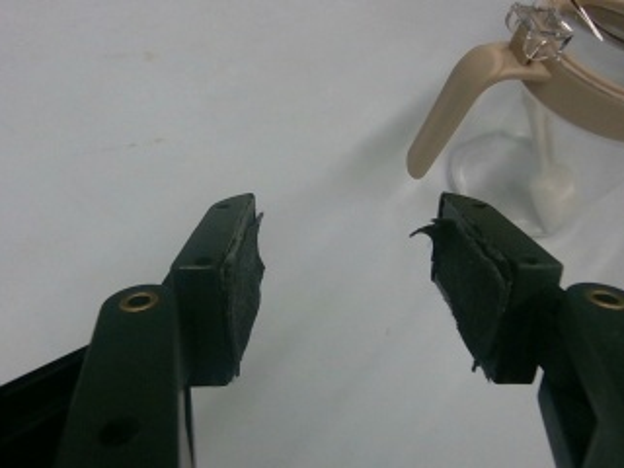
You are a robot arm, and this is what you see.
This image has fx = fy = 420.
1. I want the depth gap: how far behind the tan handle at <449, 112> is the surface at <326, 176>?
0.052 m, approximately.
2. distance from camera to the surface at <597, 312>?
Close to 0.064 m.
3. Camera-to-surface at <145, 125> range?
Maybe 0.235 m.
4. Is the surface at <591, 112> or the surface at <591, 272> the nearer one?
The surface at <591, 112> is in front.
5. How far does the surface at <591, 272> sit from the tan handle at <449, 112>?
Close to 0.121 m.
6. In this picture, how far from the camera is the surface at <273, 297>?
0.193 m.
